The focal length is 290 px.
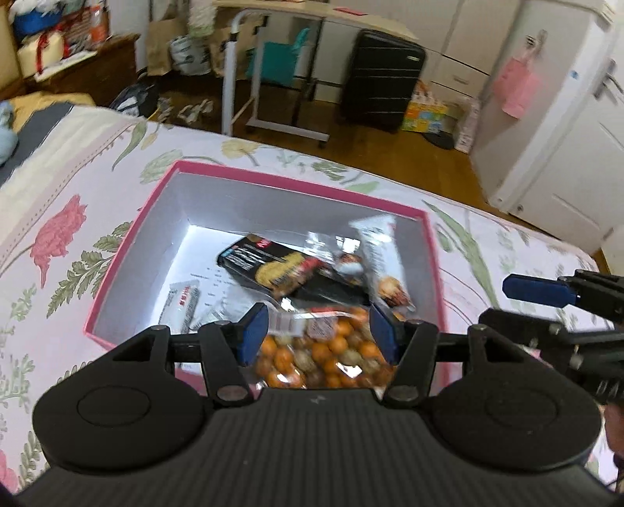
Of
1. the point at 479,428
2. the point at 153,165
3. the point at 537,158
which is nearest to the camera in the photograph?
the point at 479,428

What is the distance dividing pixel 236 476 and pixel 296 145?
132.0cm

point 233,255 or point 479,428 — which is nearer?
point 479,428

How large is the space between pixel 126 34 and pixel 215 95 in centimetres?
65.6

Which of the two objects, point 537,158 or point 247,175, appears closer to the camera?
point 247,175

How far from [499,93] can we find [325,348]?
1.60 meters

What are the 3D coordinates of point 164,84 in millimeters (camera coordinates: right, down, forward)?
(-886, -917, 1366)

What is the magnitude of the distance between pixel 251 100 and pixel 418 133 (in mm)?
1024

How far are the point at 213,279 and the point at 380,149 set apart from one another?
1277mm

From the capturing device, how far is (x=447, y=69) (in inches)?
53.66

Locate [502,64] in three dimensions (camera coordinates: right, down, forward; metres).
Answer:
(1.077, -1.017, 1.194)

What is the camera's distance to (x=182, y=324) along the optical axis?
0.28 m

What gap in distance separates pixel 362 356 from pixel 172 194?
25.6 cm

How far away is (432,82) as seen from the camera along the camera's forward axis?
1448 millimetres

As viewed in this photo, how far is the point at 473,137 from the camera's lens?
5.018 ft

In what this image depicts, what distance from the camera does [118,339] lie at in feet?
0.68

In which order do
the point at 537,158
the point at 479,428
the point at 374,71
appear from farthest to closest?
the point at 374,71 → the point at 537,158 → the point at 479,428

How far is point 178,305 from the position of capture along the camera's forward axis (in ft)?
0.96

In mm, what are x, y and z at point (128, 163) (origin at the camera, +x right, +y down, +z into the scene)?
(-339, -140, 437)

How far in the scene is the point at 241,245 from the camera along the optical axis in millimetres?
336

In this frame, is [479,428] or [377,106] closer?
[479,428]

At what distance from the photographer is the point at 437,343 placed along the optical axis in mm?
88

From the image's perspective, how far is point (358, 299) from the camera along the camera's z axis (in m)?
0.28
